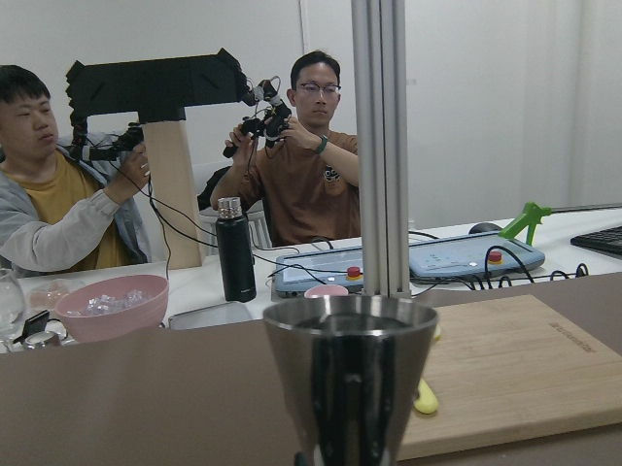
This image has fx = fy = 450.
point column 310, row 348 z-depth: 12.9 centimeters.
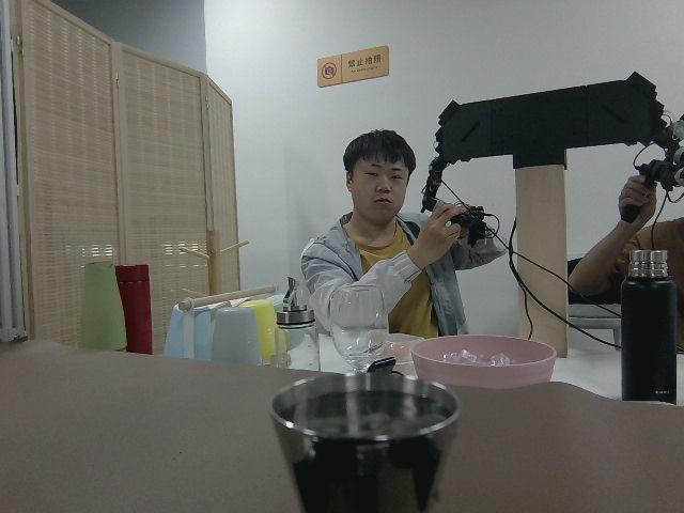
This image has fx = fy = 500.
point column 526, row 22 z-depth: 224.6 centimeters.
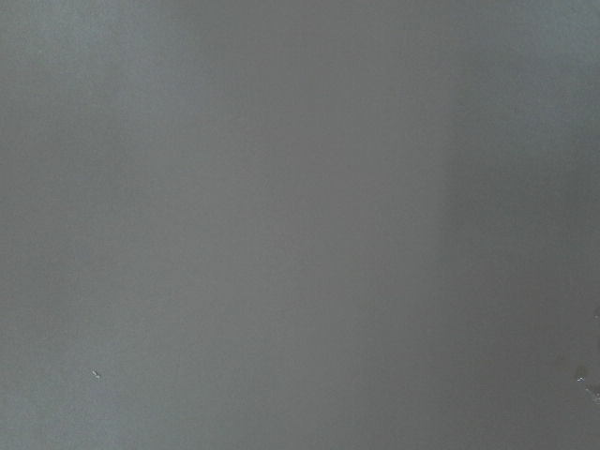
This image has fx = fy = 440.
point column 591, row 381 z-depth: 34.9 centimeters.
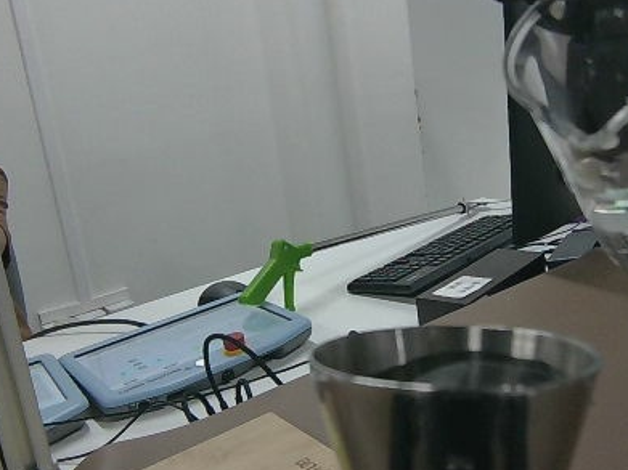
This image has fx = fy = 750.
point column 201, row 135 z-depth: 274.6 centimeters.
